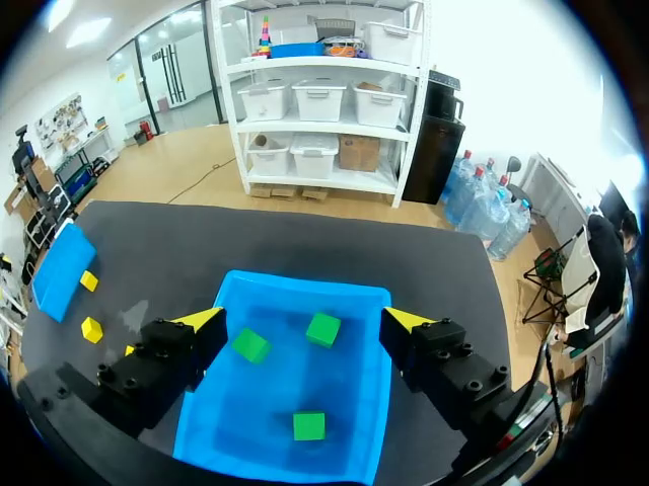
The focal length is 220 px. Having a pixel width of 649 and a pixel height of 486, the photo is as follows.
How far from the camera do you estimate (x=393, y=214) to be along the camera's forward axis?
139.6 cm

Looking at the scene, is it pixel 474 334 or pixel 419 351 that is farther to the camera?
pixel 474 334

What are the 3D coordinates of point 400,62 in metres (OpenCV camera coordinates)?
(0.456, -0.905, 0.763)

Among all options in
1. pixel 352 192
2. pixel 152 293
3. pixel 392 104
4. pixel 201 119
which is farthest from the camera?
pixel 201 119

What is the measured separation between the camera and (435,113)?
3.369 feet

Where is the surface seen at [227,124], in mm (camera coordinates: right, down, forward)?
(-1289, -1723, 2777)

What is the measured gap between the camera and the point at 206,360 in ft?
0.261

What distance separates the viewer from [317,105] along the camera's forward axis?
1.042m

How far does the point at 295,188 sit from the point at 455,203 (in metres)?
1.167

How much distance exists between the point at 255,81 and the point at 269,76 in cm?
12.6

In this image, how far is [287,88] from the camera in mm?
1076

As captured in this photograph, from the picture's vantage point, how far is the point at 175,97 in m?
2.419

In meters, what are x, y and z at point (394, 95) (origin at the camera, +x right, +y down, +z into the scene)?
(0.440, -0.750, 0.898)

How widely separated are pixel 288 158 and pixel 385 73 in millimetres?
965

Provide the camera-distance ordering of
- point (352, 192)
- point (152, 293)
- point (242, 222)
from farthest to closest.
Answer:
point (352, 192) → point (242, 222) → point (152, 293)

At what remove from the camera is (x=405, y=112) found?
1.128 m

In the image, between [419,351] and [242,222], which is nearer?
[419,351]

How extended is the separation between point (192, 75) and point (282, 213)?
3.463 metres

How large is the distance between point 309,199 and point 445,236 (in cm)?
124.4

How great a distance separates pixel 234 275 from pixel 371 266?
0.620 feet

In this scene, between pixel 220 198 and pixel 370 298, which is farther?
pixel 220 198

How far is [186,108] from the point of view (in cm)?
260.3

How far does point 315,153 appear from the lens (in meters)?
1.264
